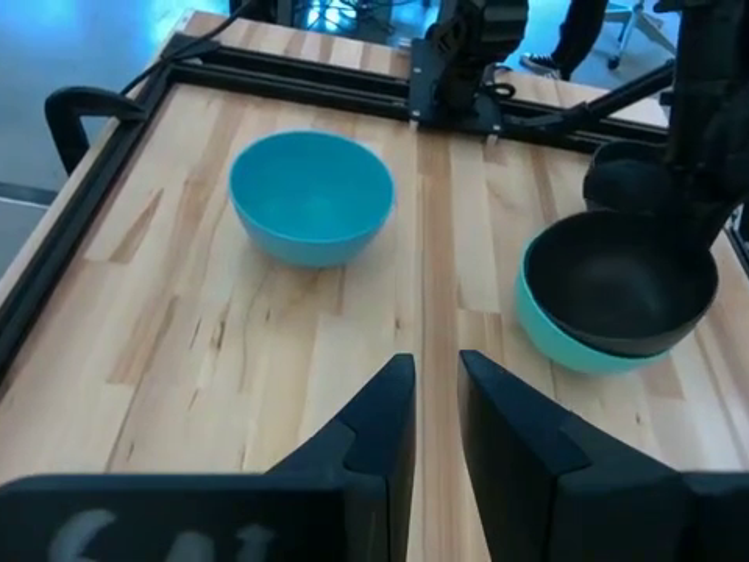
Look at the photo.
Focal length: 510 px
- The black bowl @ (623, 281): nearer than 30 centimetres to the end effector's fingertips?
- no
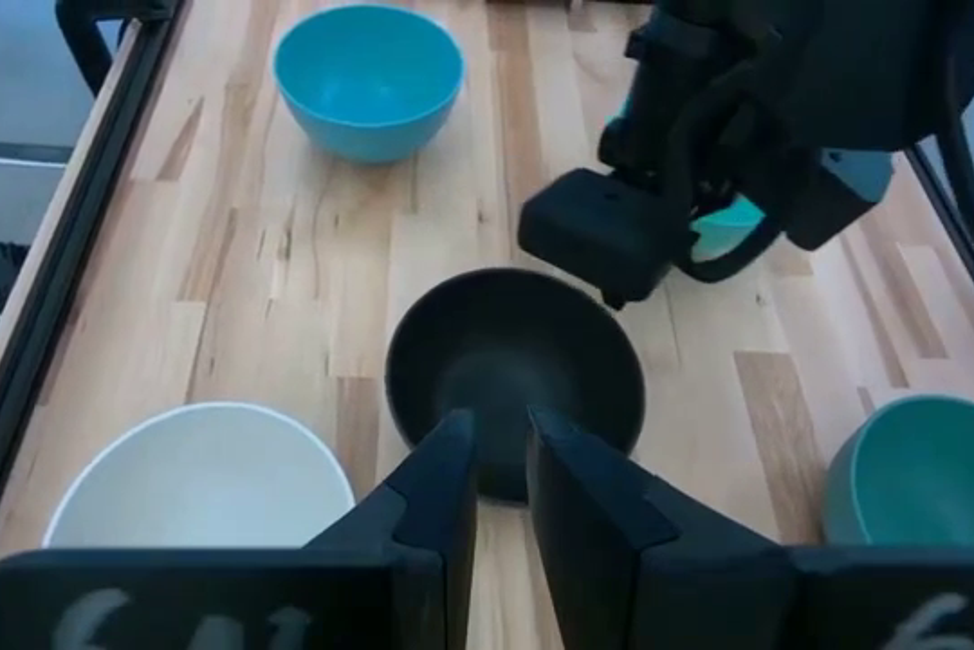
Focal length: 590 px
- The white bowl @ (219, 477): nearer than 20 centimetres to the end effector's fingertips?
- no
